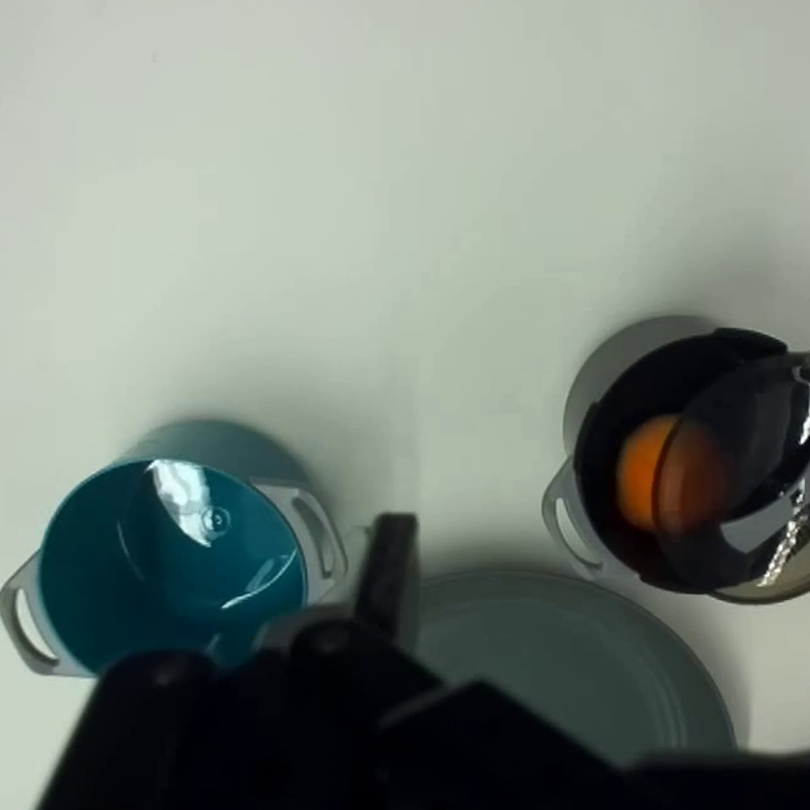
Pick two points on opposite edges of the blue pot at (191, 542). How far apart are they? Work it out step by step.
Real span: about 15.1 cm
Edges: (30, 668), (302, 470)
Span in pixels = sqrt((302 - 30)^2 + (668 - 470)^2) = 336 px
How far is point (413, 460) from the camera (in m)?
0.474
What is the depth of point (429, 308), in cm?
45.2
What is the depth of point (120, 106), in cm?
42.2
